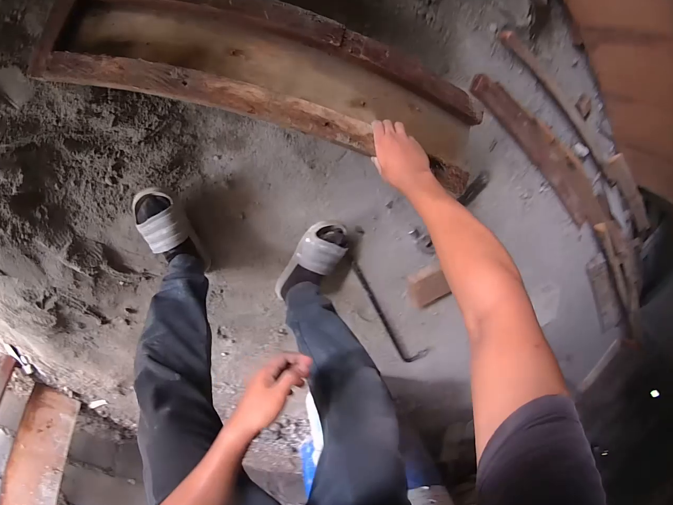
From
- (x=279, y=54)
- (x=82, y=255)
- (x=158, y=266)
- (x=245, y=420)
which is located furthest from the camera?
(x=158, y=266)

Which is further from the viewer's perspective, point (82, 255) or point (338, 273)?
point (338, 273)

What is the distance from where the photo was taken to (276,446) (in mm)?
1249

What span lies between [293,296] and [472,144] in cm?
66.9

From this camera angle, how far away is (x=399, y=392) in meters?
1.289

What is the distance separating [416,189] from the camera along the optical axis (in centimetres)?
44.6

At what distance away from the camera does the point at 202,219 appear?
74.1 cm

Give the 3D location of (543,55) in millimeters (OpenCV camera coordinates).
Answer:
(701, -622, 738)

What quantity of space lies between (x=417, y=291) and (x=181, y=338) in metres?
0.758

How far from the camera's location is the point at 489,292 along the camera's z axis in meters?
0.294

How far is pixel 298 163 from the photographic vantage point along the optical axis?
2.471 ft

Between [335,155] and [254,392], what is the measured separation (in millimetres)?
587

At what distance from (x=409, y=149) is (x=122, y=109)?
22.96 inches

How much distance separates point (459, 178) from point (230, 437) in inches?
23.72

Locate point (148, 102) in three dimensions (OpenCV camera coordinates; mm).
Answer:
(-395, -331, 558)

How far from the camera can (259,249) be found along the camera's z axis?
0.823m

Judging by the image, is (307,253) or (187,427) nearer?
(187,427)

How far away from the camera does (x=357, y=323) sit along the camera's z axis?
1043 millimetres

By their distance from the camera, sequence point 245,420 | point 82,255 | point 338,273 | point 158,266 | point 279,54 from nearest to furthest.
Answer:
point 245,420 → point 279,54 → point 82,255 → point 158,266 → point 338,273

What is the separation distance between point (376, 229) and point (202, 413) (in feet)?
2.161

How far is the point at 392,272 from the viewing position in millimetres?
982

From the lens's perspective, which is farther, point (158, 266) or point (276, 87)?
point (158, 266)

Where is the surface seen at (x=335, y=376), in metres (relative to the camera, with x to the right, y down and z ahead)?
(0.002, 0.220, 0.545)
